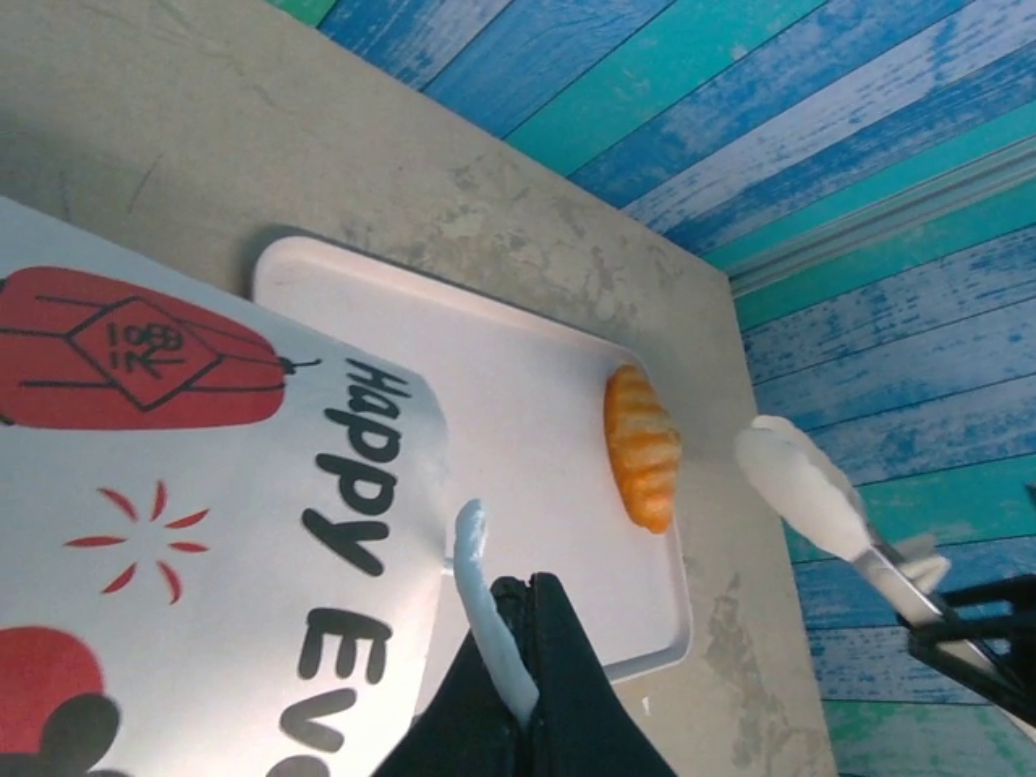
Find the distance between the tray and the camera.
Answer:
Depth: 47.1 cm.
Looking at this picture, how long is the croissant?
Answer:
Somewhere around 14.3 cm.
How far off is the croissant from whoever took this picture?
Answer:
It's 51.2 cm away.
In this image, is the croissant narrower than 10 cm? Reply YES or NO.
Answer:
YES.
